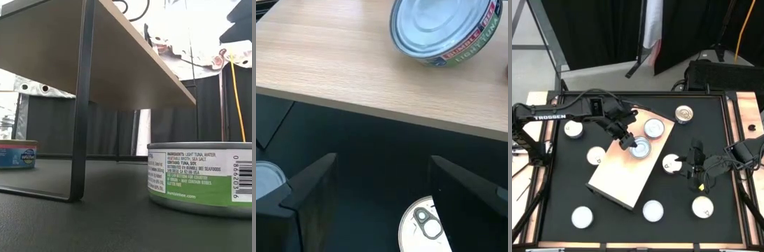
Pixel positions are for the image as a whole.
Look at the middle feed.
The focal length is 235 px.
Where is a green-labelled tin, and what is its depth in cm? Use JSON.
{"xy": [445, 24], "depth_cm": 18.3}
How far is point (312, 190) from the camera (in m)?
0.07
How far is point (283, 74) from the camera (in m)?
0.23
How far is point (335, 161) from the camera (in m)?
0.10
